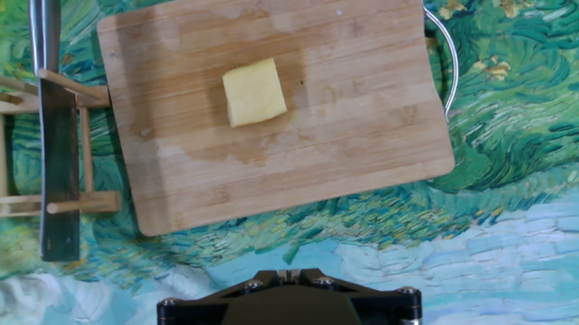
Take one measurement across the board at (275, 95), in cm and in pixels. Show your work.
Actual span ≈ 33.2 cm
Endpoints: (118, 128), (428, 63)
Span in pixels = √((428 - 118)² + (128 - 63)²) = 317 px
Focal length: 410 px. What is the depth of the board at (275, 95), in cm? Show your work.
Distance from the camera = focal length · actual span / span in pixels = 410 · 33.2 / 317 = 42.9 cm
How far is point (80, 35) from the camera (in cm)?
45.1
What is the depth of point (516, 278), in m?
0.44
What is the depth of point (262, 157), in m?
0.43
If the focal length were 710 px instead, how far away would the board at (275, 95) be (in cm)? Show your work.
Distance from the camera = focal length · actual span / span in pixels = 710 · 33.2 / 317 = 74.4 cm
